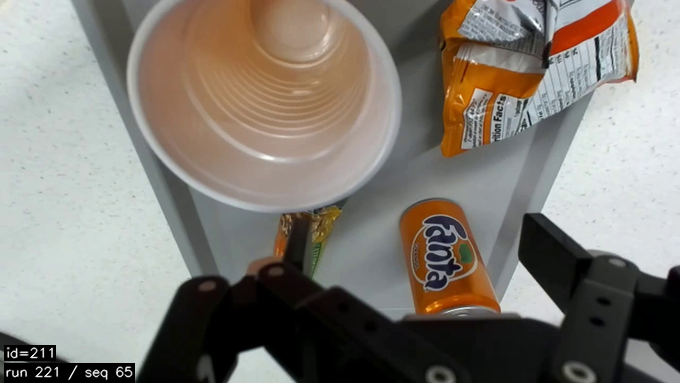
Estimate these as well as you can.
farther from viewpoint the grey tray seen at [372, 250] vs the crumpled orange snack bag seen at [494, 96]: The grey tray.
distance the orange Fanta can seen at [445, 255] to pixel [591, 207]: 6 inches.
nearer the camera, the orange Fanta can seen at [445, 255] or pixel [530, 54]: Pixel [530, 54].
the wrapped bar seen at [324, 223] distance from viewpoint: 12 inches.
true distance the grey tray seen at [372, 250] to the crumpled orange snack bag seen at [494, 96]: 8 inches.
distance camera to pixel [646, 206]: 13 inches.
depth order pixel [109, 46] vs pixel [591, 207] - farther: Pixel [591, 207].
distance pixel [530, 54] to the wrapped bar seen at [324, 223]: 7 inches.
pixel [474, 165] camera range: 12 inches.
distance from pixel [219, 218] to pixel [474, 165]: 9 inches.
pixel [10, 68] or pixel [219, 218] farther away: Pixel [219, 218].
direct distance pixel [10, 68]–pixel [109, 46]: 3 inches.
